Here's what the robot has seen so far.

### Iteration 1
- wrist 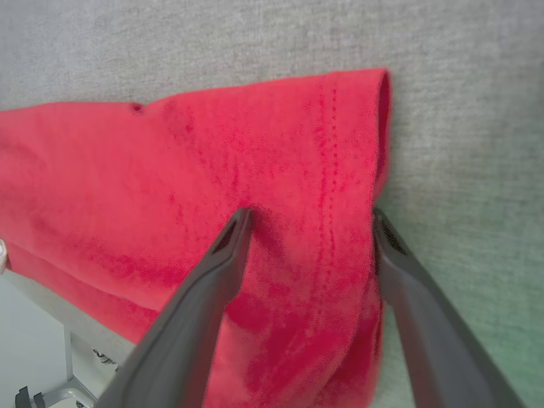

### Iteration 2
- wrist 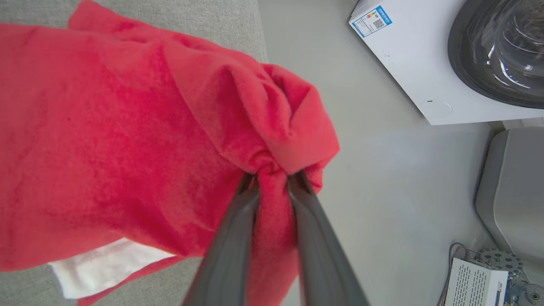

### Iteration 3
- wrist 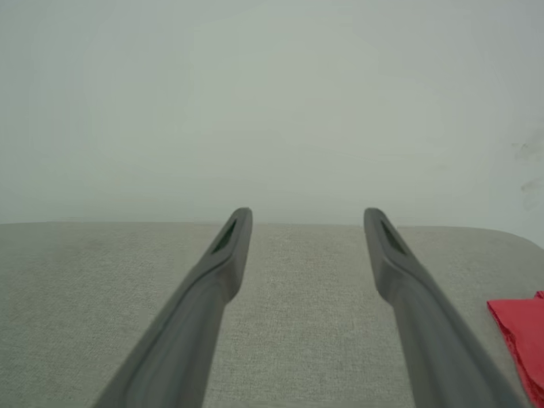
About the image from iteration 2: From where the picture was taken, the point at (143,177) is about 5.5 in away.
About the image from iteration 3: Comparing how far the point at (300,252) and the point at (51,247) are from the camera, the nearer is the point at (300,252).
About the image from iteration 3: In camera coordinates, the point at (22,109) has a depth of 27.9 in.
